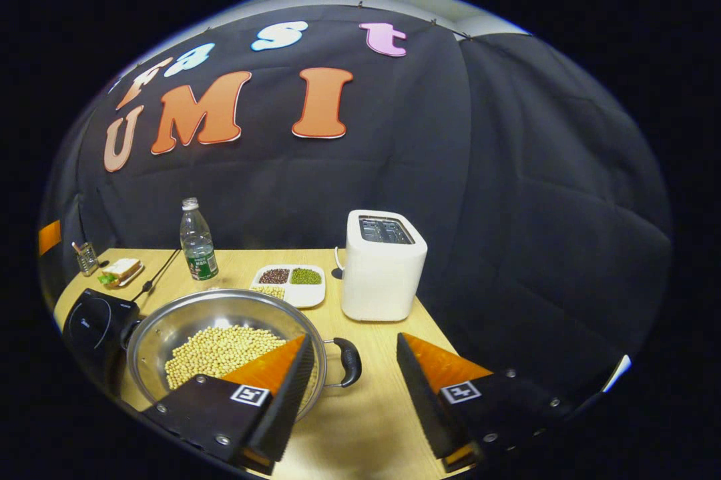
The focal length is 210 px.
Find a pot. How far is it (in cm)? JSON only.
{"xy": [221, 307], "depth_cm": 27.1}
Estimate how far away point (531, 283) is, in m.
0.460
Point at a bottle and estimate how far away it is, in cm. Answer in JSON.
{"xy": [197, 245], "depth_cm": 31.1}
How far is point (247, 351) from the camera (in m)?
0.233
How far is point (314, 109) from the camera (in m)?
0.516
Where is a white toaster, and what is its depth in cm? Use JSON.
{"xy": [384, 244], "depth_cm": 30.1}
